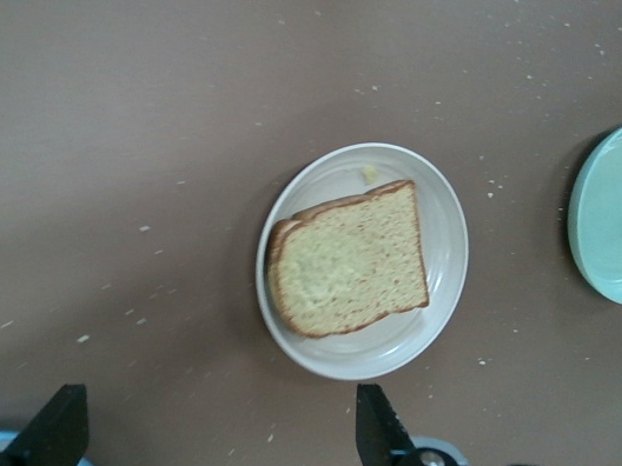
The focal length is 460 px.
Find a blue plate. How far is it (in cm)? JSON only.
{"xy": [597, 199], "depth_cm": 47.0}
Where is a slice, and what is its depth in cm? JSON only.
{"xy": [346, 258], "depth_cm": 37.4}
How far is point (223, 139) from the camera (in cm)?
35.2
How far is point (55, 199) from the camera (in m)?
0.32
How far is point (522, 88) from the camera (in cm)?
43.6
